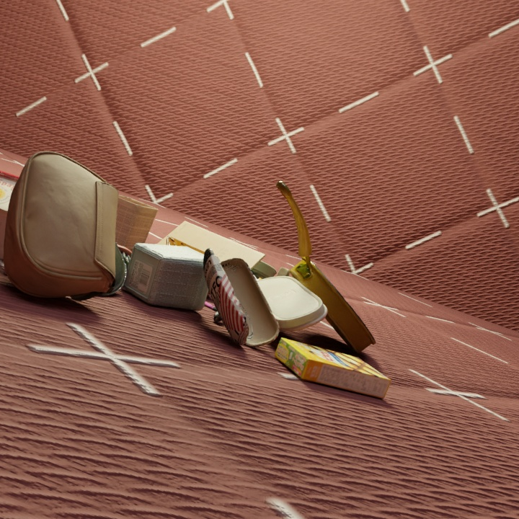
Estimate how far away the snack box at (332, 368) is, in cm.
92.5
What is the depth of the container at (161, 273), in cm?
104.5
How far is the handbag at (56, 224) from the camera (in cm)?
87.9
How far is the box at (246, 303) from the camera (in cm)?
97.9
